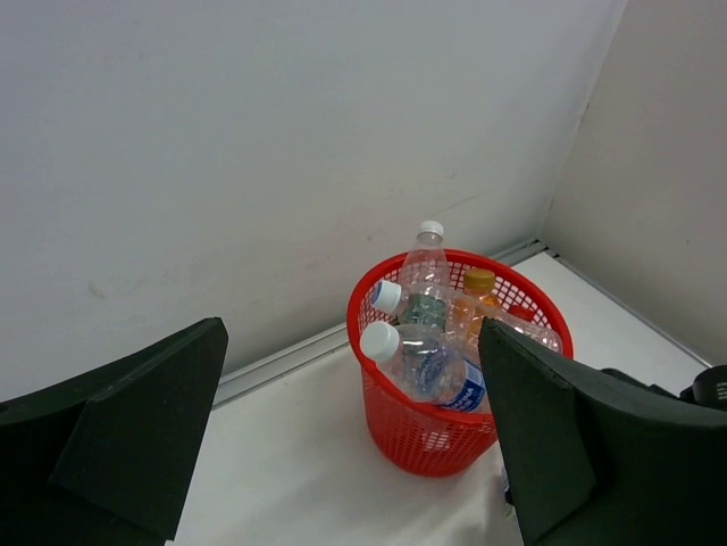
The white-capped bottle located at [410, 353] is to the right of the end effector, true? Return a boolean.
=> true
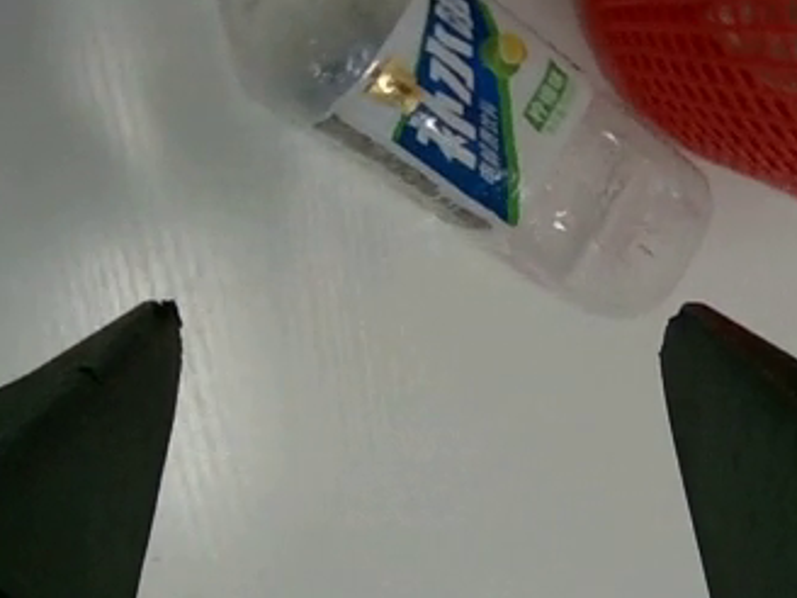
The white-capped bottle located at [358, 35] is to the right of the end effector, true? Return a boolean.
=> false
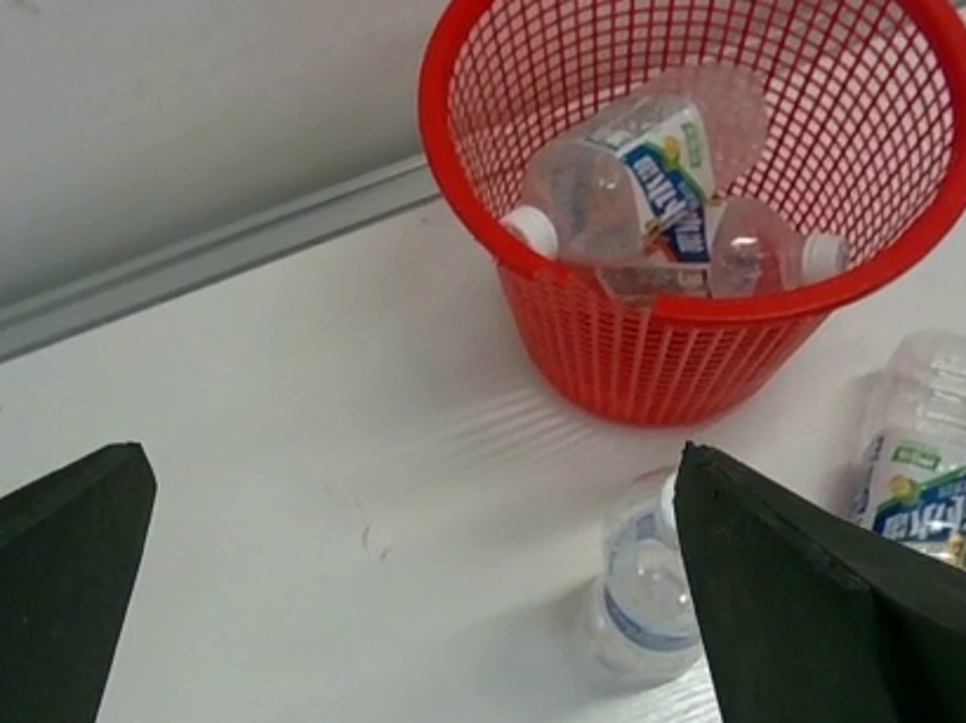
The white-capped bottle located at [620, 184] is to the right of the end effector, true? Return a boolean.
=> true
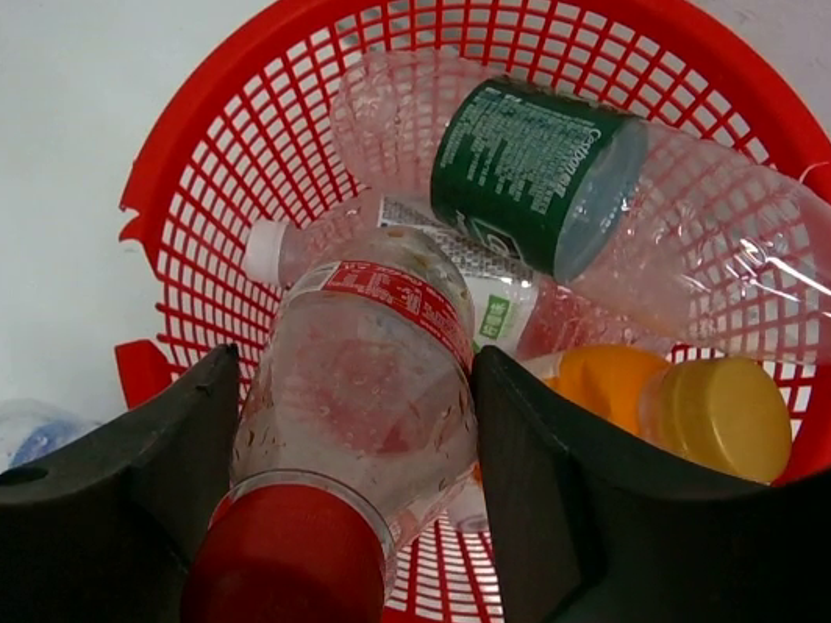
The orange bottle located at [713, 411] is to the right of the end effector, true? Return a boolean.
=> true
